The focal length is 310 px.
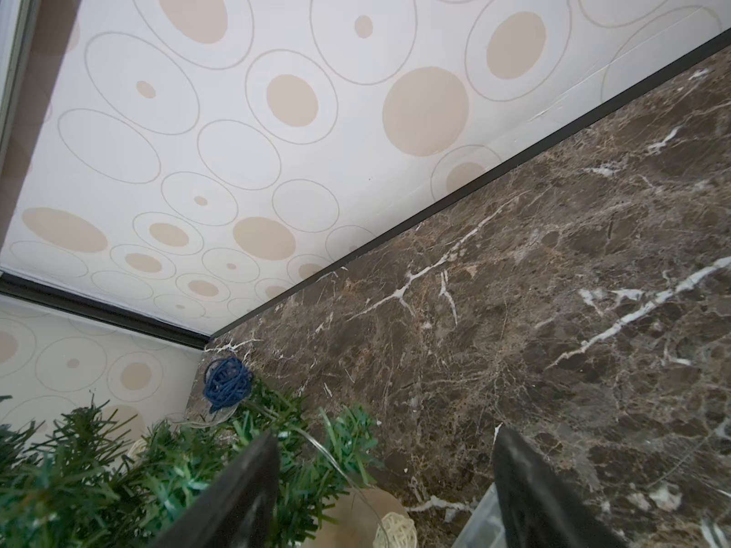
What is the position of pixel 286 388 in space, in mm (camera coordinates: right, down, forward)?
(-123, 169, 494)

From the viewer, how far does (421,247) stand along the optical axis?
41.9 cm

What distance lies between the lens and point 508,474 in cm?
8.0

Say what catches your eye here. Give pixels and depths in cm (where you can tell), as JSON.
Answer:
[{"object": "clear plastic box", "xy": [475, 527]}, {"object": "pot", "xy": [366, 518], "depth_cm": 26.3}]

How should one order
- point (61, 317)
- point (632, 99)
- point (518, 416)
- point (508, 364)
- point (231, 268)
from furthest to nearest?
1. point (61, 317)
2. point (231, 268)
3. point (632, 99)
4. point (508, 364)
5. point (518, 416)

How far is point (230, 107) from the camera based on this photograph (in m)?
0.371

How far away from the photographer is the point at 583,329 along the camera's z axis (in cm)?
24.8

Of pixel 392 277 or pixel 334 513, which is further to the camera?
pixel 392 277

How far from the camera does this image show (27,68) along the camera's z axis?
0.340 m

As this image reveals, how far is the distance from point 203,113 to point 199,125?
0.058 feet

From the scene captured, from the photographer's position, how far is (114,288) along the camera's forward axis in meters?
0.680

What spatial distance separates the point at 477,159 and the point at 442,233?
109mm

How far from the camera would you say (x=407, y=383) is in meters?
0.345

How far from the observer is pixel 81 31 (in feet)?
1.030

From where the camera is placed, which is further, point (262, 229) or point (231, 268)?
point (231, 268)

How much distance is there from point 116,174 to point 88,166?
31 mm

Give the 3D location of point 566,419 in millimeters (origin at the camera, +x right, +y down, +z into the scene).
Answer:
(159, 107, 232)

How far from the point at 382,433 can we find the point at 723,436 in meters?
0.272
